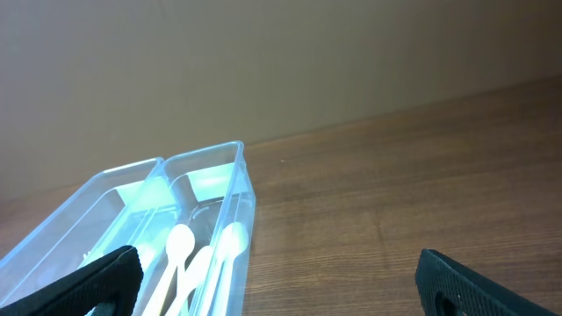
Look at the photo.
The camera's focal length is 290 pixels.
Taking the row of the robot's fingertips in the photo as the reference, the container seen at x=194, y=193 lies above it.
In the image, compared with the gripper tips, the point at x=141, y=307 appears lower.
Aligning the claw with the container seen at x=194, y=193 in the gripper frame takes 5.6 inches to the left and 7.1 inches down.
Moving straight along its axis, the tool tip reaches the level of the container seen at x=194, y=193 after 13.0 inches.
